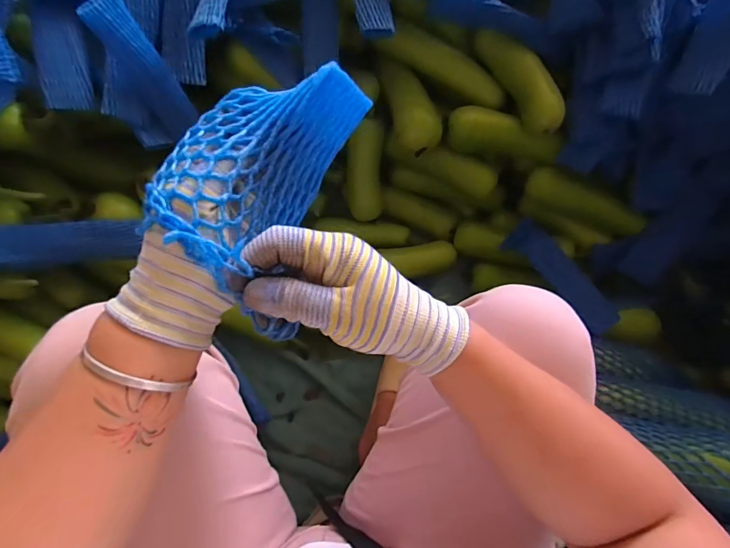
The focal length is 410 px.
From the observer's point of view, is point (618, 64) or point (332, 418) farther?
point (332, 418)

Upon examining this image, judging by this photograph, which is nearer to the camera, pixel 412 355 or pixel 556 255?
pixel 412 355

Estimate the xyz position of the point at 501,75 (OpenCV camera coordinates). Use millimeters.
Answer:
(209, -304, 627)

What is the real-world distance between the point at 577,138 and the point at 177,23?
0.577 m

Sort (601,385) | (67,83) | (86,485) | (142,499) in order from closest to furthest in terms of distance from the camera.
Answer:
1. (86,485)
2. (142,499)
3. (67,83)
4. (601,385)

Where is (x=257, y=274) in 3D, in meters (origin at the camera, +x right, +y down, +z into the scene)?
(-0.063, 0.000, 0.239)

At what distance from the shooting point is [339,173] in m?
0.751

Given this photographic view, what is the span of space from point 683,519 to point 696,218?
0.535m

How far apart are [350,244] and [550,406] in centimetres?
16.6

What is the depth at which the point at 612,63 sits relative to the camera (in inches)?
21.41

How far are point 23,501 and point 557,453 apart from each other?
301 millimetres

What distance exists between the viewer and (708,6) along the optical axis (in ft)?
1.639

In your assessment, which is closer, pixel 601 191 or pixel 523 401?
pixel 523 401

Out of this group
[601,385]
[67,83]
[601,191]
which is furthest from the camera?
[601,191]

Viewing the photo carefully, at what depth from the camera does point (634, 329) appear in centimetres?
66.4

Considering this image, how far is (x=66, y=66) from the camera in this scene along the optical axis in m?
0.499

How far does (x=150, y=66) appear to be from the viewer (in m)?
0.501

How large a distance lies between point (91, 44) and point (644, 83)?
2.323ft

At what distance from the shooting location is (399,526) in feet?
1.215

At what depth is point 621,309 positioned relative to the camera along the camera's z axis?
0.682 m

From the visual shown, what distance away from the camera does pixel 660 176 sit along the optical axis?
2.015ft

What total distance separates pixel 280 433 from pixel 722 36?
2.713ft

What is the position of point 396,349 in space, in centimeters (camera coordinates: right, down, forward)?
(2.0, 4.7, 25.4)
